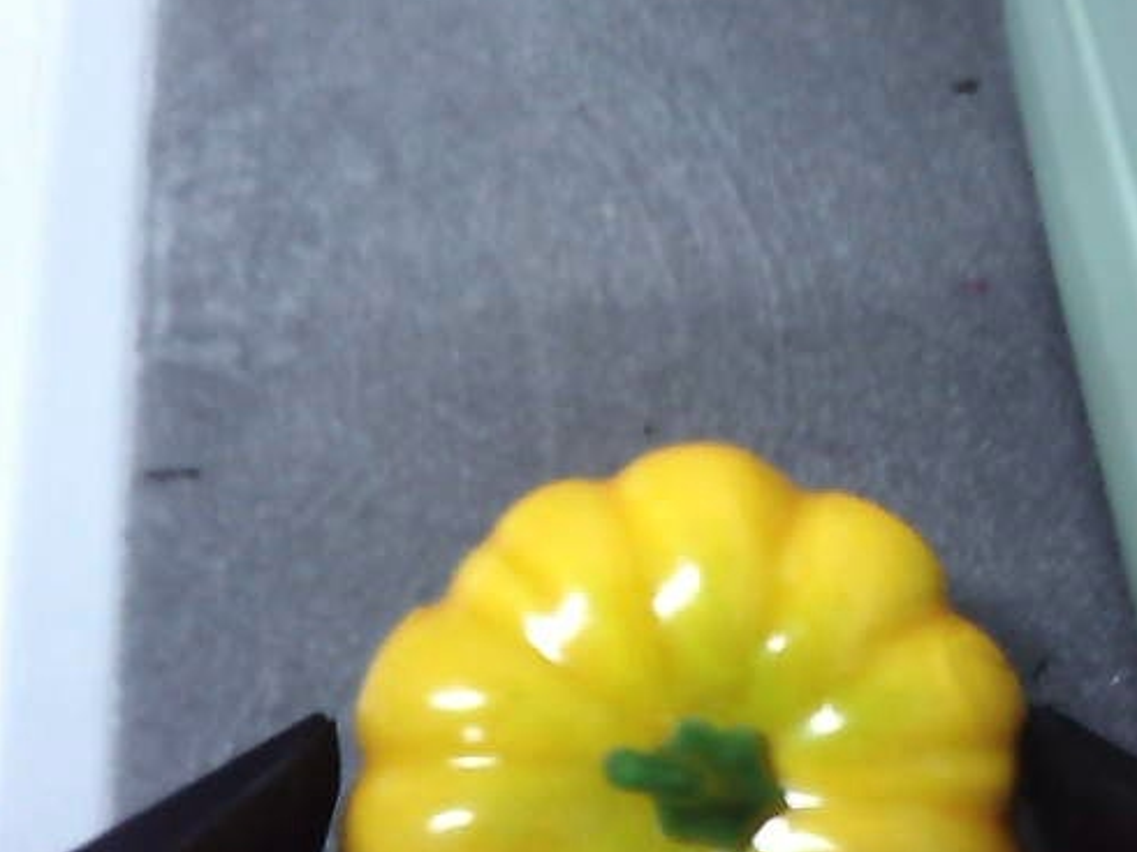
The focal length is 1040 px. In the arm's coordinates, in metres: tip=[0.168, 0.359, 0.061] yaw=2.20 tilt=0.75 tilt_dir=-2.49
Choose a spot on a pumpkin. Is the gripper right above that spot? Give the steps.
Pumpkin: pixel (686, 755)
Going straight down, the gripper lands at: (689, 747)
Offset right in the image ≈ 0.000 m
Offset up in the image ≈ -0.004 m
Image right, in the arm's axes = (cos(yaw), sin(yaw)) = (cos(2.20), sin(2.20)) = (-0.589, 0.808)
Image up, in the arm's axes = (-sin(yaw), cos(yaw)) = (-0.808, -0.589)
Move = offset right × image right + offset up × image up = 0.000 × (-0.589, 0.808) + (-0.004) × (-0.808, -0.589) = (0.003, 0.002) m
New position = tip + move = (0.168, 0.359) + (0.003, 0.002) = (0.171, 0.361) m
Length of the move = √(0.003² + 0.002²) = 0.004 m
Lined up (within 0.02 m)? 0.004 < 0.02, so yes
